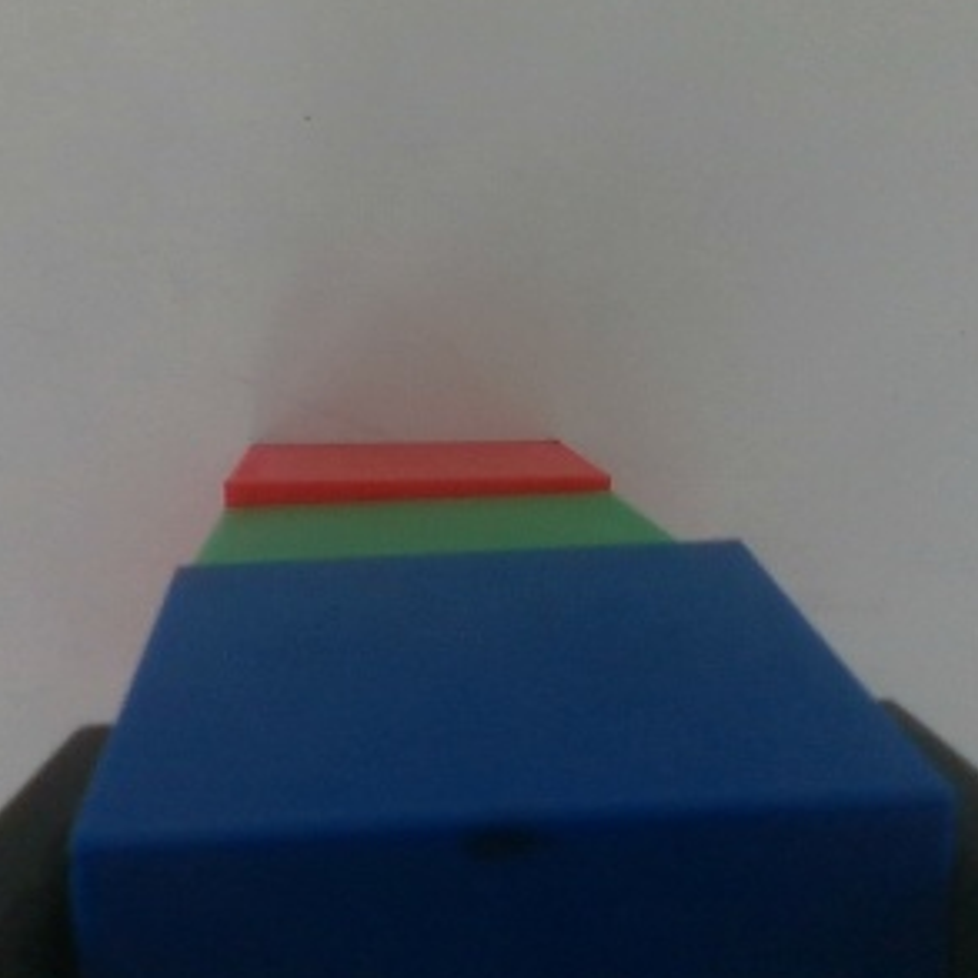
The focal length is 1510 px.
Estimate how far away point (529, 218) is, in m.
0.238
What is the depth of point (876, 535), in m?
0.246
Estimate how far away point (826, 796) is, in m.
0.094
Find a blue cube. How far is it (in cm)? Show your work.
Position in the image: (512, 786)
Edges: (84, 801), (948, 793)
Apparent size = sqrt((948 - 84)**2 + (801 - 793)**2) = 864 px
Physical size ~ 5.5 cm
Depth = focal length * physical size / apparent size = 1510 * 5.5 / 864 = 9.6 cm
